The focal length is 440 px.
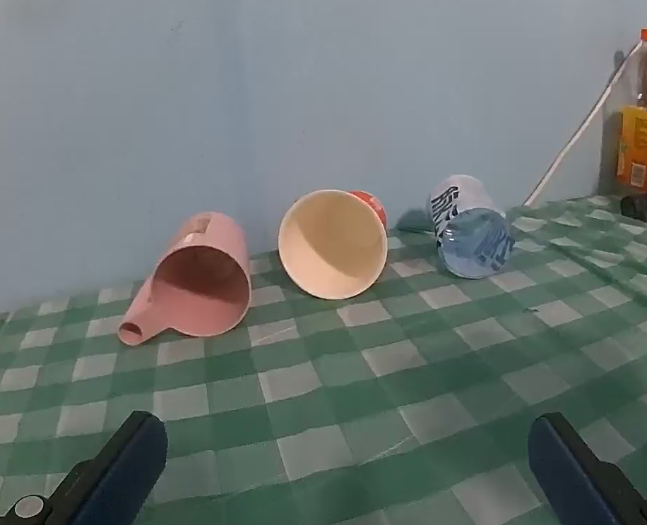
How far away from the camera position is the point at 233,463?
8.28 inches

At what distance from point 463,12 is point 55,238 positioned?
1.680ft

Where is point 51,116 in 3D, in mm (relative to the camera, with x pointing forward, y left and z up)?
(347, 266, 146)

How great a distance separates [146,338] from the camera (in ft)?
1.05

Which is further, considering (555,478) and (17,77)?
(17,77)

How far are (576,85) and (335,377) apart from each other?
1.736 feet

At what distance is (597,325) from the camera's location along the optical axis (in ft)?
0.94

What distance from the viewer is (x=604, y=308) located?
0.31 metres

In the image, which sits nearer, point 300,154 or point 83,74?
point 83,74

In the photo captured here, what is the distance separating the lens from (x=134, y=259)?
1.399 feet

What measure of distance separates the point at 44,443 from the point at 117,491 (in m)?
0.21

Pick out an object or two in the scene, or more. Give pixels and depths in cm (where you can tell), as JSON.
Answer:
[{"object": "clear blue printed cup", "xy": [472, 228]}, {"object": "green checked table", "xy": [348, 412], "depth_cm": 24.1}, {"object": "pink mug", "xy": [200, 288], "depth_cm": 36.6}, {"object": "orange paper cup", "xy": [334, 253], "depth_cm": 38.9}]

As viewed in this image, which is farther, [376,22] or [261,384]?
[376,22]

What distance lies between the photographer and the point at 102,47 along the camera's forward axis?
0.34 meters

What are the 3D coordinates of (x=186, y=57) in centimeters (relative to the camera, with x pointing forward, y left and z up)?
(36.7, 13.2, 19.6)

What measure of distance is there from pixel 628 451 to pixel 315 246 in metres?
0.30

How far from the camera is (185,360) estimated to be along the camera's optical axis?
297 mm

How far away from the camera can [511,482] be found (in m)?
0.18
